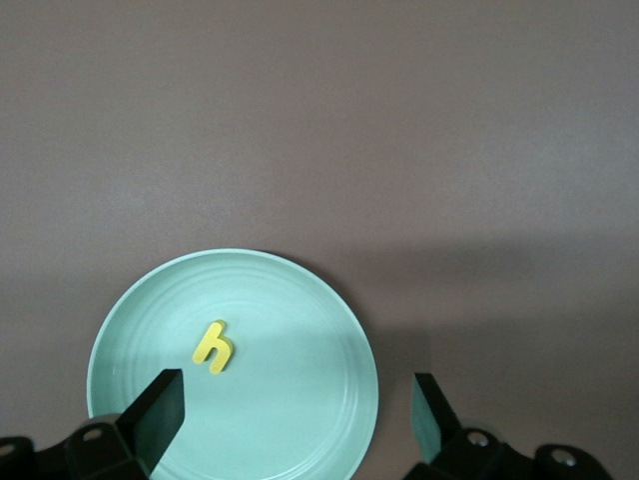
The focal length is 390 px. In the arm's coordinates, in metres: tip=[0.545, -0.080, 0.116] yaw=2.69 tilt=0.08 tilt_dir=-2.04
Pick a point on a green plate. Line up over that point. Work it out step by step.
Green plate: at (300, 380)
Spot straight below the gripper: (308, 328)
Error right in the image ≈ -0.008 m
Error up in the image ≈ -0.039 m
Image right, in the arm's axes = (cos(yaw), sin(yaw)) = (cos(2.69), sin(2.69)) = (-0.900, 0.436)
Image up, in the arm's axes = (-sin(yaw), cos(yaw)) = (-0.436, -0.900)
Move = error right × image right + error up × image up = -0.008 × (-0.900, 0.436) + (-0.039) × (-0.436, -0.900) = (0.024, 0.032) m
Target = tip + move = (0.545, -0.080) + (0.024, 0.032) = (0.569, -0.048) m
Distance to move = √(0.024² + 0.032²) = 0.040 m
Lined up before the move (within 0.02 m)? 0.040 ≥ 0.02, so no
